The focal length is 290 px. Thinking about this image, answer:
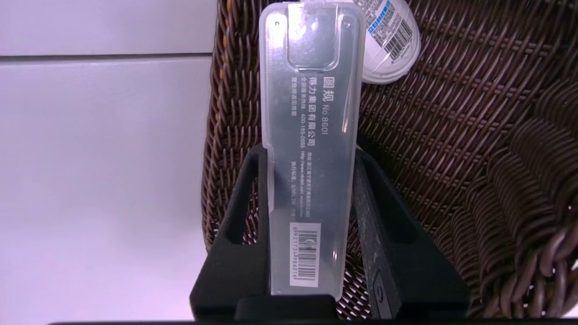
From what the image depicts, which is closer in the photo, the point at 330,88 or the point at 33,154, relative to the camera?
the point at 330,88

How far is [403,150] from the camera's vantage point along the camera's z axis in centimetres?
21.3

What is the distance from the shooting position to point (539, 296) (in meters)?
0.095

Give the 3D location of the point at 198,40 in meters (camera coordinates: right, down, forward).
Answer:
(-0.055, -0.075, 0.175)

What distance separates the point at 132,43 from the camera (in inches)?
6.06

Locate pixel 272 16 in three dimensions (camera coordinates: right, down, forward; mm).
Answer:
(-6, -59, 116)

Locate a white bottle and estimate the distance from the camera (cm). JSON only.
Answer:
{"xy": [389, 40], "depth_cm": 15.4}

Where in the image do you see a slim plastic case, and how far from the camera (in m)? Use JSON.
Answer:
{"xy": [312, 149], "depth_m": 0.135}

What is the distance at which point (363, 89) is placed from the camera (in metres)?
0.220

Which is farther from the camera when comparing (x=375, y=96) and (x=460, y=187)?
(x=375, y=96)

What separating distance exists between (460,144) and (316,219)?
110 millimetres

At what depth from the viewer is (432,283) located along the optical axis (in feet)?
0.261

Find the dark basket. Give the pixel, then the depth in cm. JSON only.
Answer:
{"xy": [452, 135], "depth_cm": 18.7}

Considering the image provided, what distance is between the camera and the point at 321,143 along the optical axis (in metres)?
0.134

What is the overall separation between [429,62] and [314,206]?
0.122 m

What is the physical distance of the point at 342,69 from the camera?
122 millimetres

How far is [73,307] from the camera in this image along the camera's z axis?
0.808 ft

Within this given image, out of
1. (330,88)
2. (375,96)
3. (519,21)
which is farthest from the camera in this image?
(375,96)

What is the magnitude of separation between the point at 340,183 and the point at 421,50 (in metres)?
0.112

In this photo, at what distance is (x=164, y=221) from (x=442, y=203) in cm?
21.9
